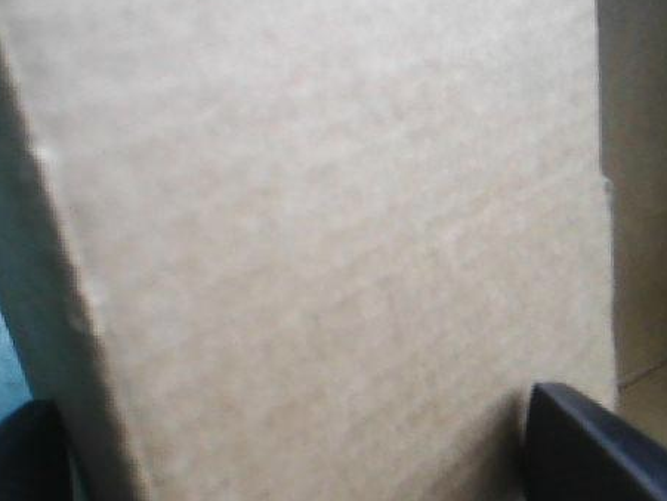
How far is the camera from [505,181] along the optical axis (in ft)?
0.389

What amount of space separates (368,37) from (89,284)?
4.8cm

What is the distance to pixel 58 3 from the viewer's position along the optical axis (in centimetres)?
6.7

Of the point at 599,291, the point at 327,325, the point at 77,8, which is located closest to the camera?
the point at 77,8

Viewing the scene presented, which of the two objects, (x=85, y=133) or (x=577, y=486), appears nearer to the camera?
(x=85, y=133)

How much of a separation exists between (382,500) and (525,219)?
52 millimetres

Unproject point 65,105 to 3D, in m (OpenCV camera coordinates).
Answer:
(-0.025, -0.014, 0.068)

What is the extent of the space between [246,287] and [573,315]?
2.99 inches

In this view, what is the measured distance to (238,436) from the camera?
85mm

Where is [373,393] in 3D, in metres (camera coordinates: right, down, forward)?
(0.005, 0.020, 0.100)

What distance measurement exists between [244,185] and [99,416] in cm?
3.0

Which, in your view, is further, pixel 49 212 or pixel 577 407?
pixel 577 407

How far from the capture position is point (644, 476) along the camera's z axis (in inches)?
3.50

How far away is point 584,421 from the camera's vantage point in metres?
0.103

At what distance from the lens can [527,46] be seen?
0.395 feet

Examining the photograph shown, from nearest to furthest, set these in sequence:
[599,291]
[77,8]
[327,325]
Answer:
[77,8] → [327,325] → [599,291]

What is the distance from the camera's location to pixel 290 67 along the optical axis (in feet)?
0.283

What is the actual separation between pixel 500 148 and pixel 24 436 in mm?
83

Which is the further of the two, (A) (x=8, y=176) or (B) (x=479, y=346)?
(B) (x=479, y=346)

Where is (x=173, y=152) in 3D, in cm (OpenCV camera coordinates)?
(-1.7, -1.0, 7.6)

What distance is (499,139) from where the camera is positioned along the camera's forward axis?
0.383 ft

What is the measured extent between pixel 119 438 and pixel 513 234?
7.3 centimetres

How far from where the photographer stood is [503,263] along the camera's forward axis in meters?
0.120
